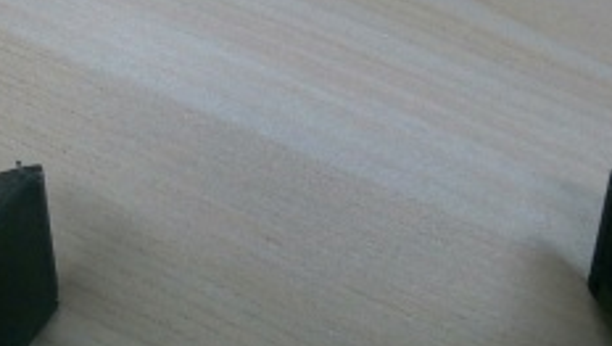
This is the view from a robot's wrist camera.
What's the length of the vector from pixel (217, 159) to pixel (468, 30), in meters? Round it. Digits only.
0.06
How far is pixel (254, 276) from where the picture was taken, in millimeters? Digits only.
99
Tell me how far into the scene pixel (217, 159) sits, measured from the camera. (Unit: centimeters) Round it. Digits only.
11
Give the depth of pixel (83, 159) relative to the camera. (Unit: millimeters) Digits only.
107
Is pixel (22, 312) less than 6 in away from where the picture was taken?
yes
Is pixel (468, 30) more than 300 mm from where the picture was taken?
no
